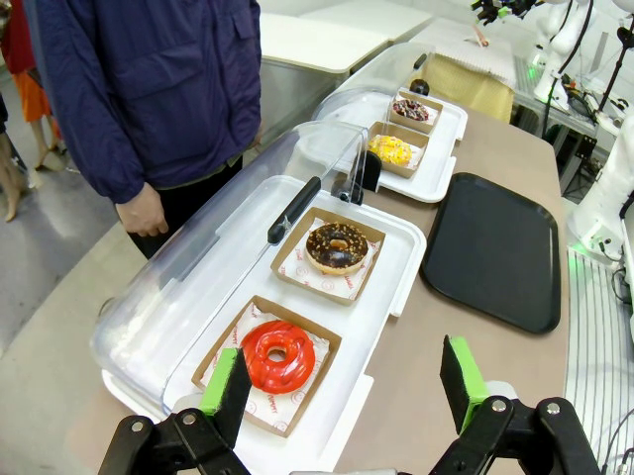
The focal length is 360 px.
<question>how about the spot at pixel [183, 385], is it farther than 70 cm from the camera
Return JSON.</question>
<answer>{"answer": false}</answer>
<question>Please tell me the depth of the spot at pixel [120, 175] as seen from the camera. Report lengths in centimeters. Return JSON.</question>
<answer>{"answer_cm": 49.1}</answer>
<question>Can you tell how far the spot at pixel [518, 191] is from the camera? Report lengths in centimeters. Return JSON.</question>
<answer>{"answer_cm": 72.6}</answer>
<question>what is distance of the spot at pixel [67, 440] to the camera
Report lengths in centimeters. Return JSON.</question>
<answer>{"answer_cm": 33.0}</answer>
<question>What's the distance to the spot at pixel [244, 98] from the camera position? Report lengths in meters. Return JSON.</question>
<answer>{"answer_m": 0.646}</answer>
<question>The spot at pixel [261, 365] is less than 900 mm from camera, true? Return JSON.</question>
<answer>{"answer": true}</answer>
